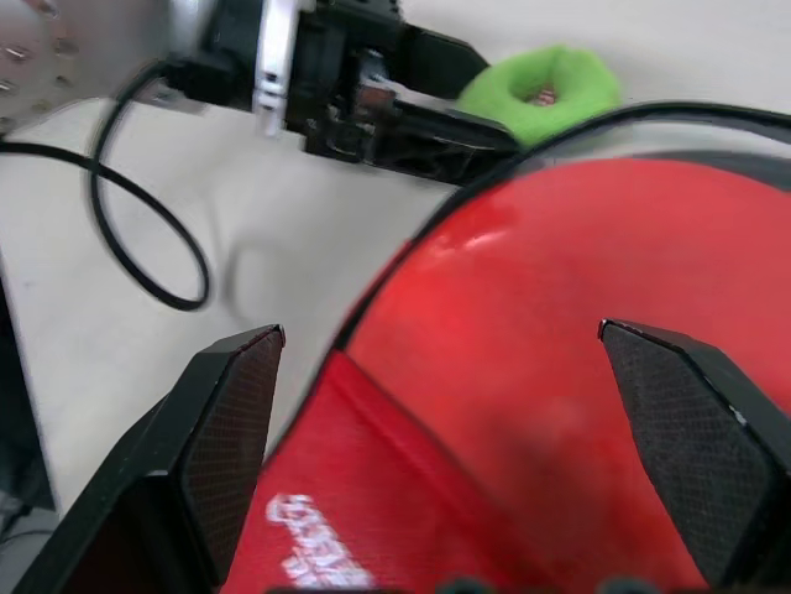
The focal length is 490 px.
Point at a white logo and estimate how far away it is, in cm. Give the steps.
Pixel: (319, 563)
Edge pixels: (285, 571), (334, 533)
Apparent size = sqrt((334 - 285)^2 + (571 - 533)^2) = 62 px
Real size ≈ 1.6 cm
Distance = focal length * real size / apparent size = 490 * 1.6 / 62 = 12.6 cm
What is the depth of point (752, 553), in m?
0.063
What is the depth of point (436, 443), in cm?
14.1
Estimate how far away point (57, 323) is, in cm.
26.6
